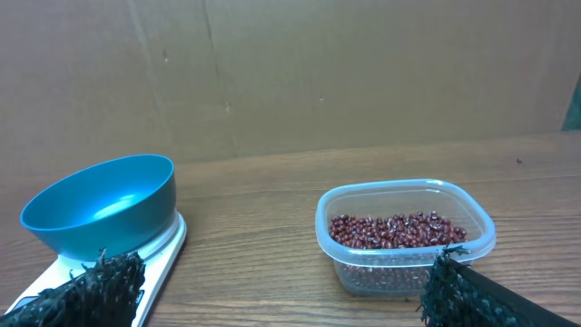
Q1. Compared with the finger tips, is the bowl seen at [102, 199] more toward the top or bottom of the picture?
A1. Top.

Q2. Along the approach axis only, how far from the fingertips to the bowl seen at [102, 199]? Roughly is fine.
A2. 28 cm.

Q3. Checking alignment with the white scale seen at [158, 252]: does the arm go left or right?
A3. Left.

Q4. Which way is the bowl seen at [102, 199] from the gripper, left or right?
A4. Left.

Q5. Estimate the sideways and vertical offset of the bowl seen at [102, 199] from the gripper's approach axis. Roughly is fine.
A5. 27 cm left and 15 cm down.

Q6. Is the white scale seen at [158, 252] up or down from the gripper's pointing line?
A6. Down.

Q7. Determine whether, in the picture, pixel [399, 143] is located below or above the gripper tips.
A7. Above.

